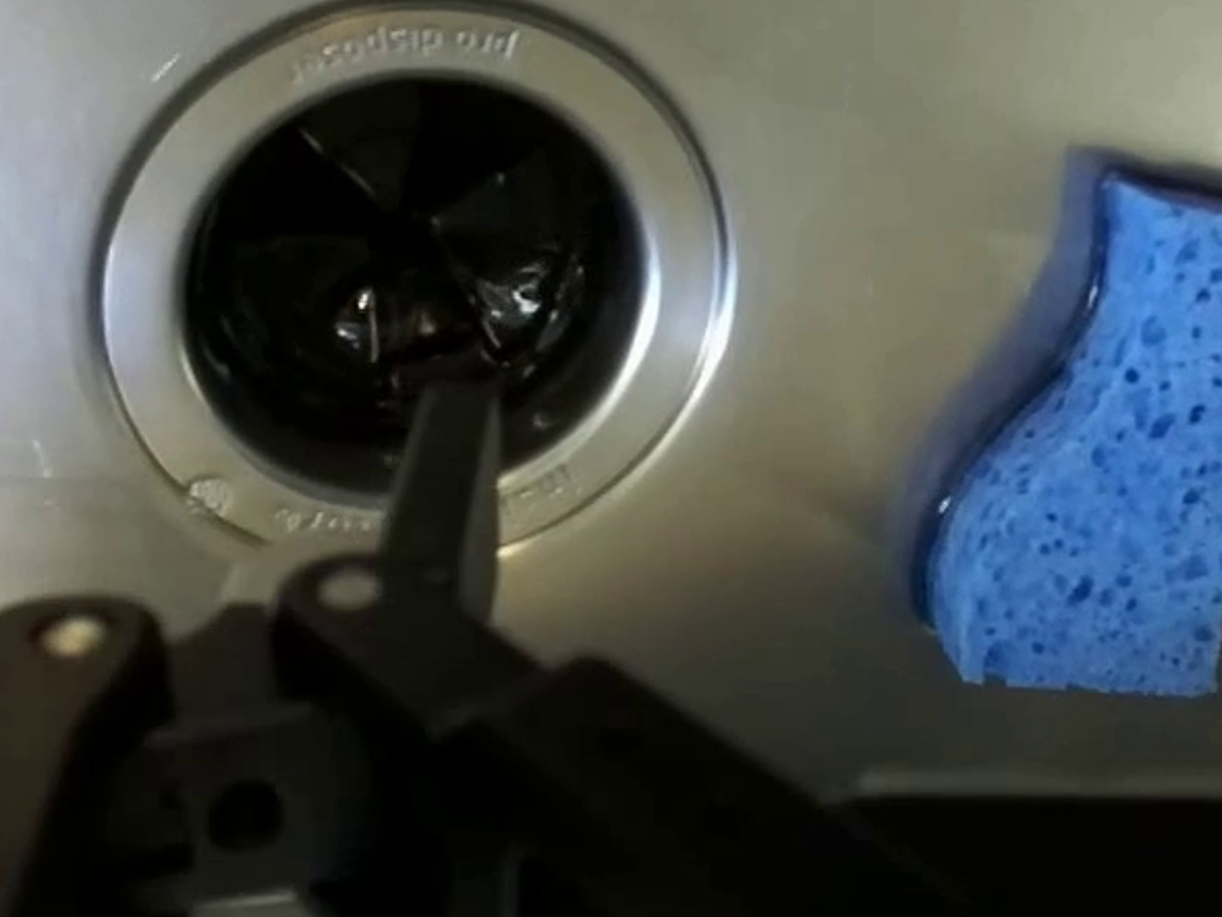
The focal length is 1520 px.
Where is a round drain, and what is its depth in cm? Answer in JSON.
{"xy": [418, 212], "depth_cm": 31.1}
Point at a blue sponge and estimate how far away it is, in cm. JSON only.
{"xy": [1129, 492], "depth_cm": 31.7}
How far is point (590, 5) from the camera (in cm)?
26.8
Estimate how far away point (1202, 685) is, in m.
0.346
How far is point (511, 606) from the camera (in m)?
0.318
